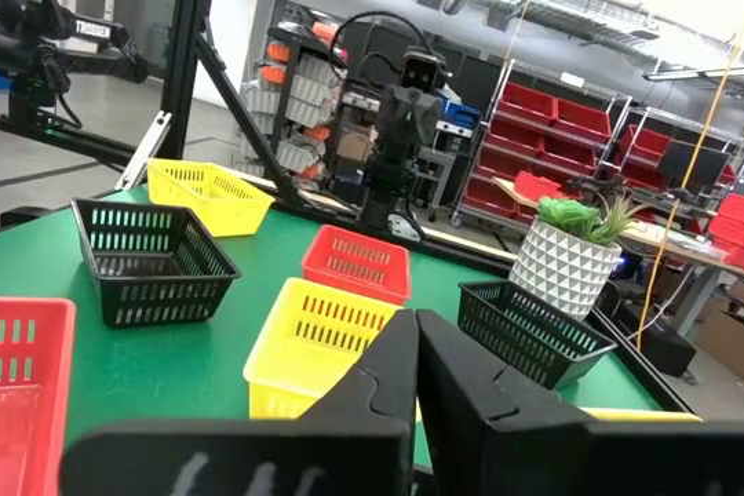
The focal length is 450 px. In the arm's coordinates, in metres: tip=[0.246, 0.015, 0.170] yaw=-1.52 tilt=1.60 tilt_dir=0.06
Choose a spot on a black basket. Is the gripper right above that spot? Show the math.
Black basket: at (149, 256)
Where the gripper would land: below the image
Gap right in the image ~ -0.200 m
Gap up in the image ~ 0.331 m
Image right, in the arm's axes = (cos(yaw), sin(yaw)) = (cos(-1.52), sin(-1.52)) = (0.051, -0.999)
Image up, in the arm's axes = (-sin(yaw), cos(yaw)) = (0.999, 0.051)
Move = gap right * image right + gap up * image up = -0.200 * (0.051, -0.999) + 0.331 * (0.999, 0.051) = (0.320, 0.217) m
Target = tip + move = (0.246, 0.015) + (0.320, 0.217) = (0.566, 0.232) m
Distance to move = sqrt(0.320**2 + 0.217**2) = 0.387 m
Lined up (within 0.02 m)? 0.387 >= 0.02, so no
